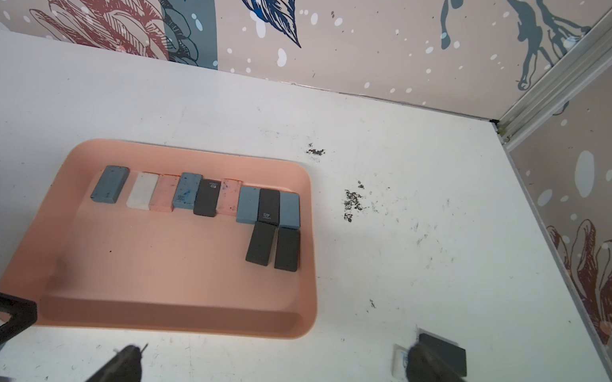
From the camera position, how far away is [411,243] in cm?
35.9

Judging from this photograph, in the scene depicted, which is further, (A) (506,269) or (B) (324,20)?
(B) (324,20)

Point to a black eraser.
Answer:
(444, 354)

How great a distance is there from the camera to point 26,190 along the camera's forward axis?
269 mm

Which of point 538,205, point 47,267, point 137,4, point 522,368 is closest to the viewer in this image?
point 47,267

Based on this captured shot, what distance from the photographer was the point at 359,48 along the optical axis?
47.8 centimetres

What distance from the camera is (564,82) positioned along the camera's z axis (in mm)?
498

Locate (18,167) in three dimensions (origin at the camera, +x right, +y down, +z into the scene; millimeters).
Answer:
(-343, -27, 281)

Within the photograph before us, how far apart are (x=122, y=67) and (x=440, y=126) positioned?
0.543 meters

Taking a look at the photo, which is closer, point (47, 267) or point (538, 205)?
point (47, 267)

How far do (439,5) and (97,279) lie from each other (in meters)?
0.559

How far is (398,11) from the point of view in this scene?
0.440 m

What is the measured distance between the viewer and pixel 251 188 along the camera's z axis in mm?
331

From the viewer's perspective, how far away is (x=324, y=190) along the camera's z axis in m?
0.371

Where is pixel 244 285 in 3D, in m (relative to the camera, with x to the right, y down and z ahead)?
(-0.066, 0.094, 0.274)

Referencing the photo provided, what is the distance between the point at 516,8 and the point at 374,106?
221 millimetres

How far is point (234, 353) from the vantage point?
0.789 ft

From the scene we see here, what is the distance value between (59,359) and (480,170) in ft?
1.904
